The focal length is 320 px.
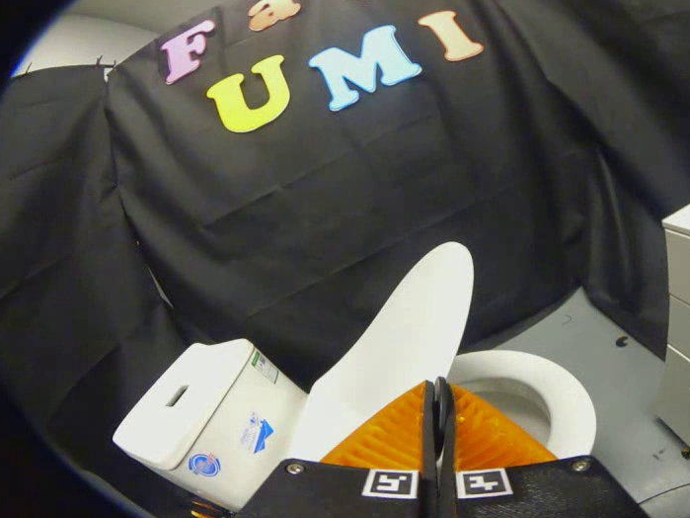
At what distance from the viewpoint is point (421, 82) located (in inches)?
38.05

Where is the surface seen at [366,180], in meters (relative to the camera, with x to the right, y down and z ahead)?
(0.064, -0.304, 1.073)

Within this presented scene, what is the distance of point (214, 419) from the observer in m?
0.382

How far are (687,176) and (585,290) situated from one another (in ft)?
2.216

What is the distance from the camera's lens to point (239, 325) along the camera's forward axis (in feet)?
3.986

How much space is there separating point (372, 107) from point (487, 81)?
426 mm

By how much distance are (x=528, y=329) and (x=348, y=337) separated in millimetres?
676

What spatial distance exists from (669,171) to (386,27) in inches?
45.18

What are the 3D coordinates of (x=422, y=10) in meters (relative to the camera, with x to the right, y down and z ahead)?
(0.197, -1.121, 0.891)

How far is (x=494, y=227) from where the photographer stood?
3.405 ft

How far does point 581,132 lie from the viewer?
0.791 metres

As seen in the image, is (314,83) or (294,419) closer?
(294,419)

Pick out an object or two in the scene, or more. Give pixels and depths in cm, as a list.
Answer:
- toilet (228, 419): 40.0 cm
- booth wall (356, 207): 109.8 cm

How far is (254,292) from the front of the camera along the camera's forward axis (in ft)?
3.910

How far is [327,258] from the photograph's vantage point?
3.773ft

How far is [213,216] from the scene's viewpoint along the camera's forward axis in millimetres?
1144

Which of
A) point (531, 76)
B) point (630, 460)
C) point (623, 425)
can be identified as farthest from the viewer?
point (531, 76)

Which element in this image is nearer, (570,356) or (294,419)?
(294,419)
